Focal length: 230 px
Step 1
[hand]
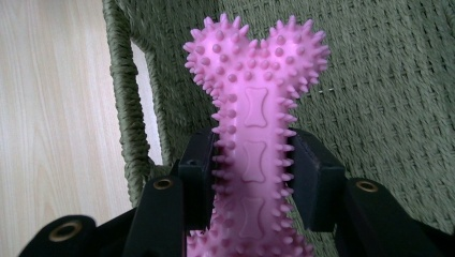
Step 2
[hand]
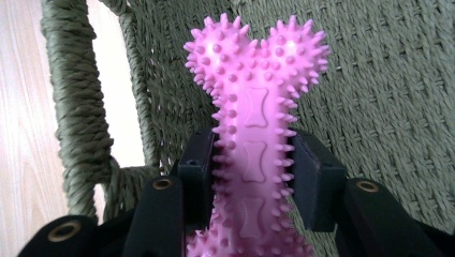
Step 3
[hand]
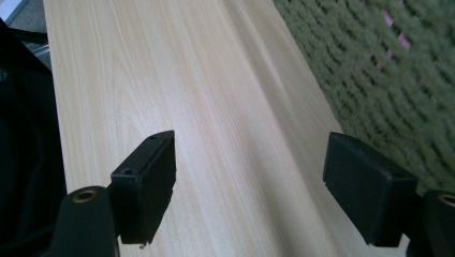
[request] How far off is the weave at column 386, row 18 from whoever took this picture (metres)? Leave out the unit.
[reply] 0.104
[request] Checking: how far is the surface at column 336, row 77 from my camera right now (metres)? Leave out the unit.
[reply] 0.157
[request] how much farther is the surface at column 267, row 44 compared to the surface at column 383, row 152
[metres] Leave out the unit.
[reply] 0.077
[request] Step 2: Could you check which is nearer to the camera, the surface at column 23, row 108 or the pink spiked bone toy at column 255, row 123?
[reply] pink spiked bone toy at column 255, row 123
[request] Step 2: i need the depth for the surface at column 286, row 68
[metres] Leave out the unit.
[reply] 0.079
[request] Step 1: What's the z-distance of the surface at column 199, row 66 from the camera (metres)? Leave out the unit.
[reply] 0.084
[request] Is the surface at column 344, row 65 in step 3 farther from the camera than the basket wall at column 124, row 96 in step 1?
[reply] Yep.
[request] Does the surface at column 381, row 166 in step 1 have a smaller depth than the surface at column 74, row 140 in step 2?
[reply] Nope.
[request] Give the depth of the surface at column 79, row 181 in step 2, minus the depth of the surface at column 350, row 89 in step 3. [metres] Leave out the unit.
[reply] -0.079
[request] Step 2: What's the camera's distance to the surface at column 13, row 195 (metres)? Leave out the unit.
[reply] 0.222
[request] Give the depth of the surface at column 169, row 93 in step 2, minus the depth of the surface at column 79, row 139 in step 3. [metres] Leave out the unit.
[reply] -0.056
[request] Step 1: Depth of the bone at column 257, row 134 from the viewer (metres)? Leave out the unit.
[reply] 0.077
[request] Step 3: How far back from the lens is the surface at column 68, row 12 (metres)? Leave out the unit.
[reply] 0.268
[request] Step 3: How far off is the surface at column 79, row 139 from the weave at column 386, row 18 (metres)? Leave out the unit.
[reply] 0.242
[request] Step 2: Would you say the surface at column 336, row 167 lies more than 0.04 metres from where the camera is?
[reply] Yep.
